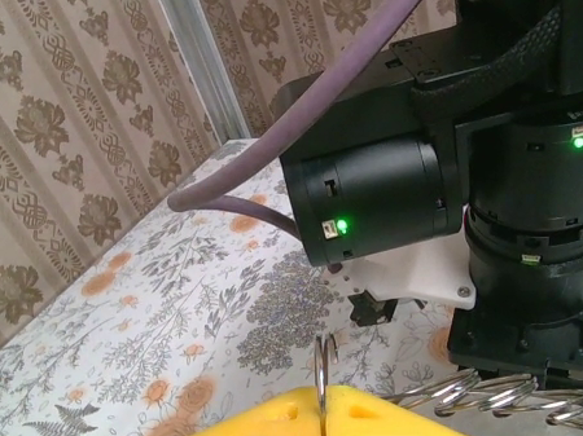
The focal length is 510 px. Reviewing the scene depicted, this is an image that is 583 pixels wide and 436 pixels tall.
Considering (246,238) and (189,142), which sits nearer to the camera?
(246,238)

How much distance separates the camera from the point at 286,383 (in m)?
0.379

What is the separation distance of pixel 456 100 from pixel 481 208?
0.060m

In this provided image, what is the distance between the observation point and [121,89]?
0.704 meters

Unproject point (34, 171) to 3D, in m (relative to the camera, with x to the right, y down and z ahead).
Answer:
(-0.302, -0.055, 0.603)

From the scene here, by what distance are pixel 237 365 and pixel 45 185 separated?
0.361 m

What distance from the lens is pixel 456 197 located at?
0.571 ft

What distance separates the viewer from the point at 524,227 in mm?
188

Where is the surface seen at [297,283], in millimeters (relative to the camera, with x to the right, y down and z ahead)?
(6, 62, 473)

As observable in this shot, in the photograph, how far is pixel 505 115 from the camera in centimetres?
16.4

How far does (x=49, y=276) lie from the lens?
0.619m

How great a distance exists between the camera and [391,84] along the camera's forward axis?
0.162 m

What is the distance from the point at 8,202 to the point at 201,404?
352 mm

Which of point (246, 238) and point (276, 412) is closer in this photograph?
point (276, 412)

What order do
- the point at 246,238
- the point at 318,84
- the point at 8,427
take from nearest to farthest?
the point at 318,84 → the point at 8,427 → the point at 246,238

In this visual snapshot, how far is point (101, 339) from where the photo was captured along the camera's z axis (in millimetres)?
495

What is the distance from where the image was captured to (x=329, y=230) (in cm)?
17.7

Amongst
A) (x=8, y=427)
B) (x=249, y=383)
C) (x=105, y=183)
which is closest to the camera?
(x=249, y=383)

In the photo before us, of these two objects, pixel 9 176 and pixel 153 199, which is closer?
pixel 9 176

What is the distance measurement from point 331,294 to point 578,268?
268 millimetres

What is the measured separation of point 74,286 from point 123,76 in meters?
0.298

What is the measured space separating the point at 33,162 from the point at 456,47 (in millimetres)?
560

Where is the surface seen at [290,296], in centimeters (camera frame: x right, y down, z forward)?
(0.0, 7.2, 46.2)
